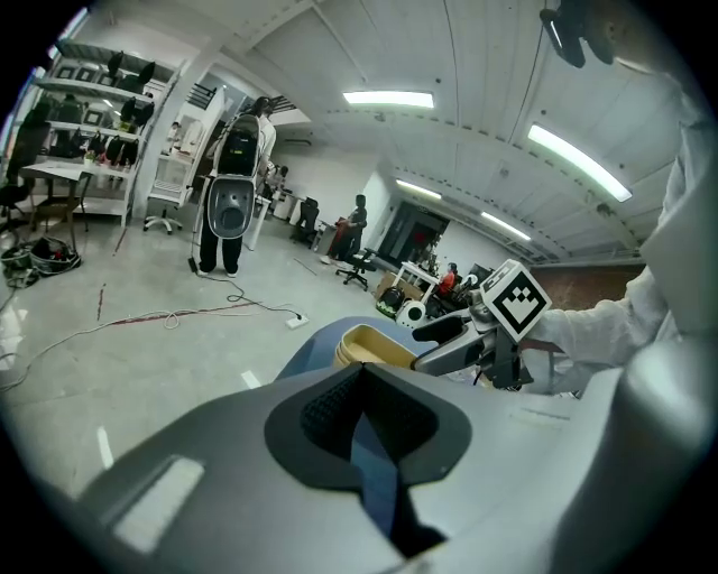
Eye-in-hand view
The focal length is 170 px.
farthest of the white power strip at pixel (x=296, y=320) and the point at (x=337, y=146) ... the point at (x=337, y=146)
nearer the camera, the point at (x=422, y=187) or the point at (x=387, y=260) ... the point at (x=422, y=187)
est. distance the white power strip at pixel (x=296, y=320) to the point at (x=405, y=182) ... 3.86 metres
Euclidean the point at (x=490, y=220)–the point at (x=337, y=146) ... 4.40 metres
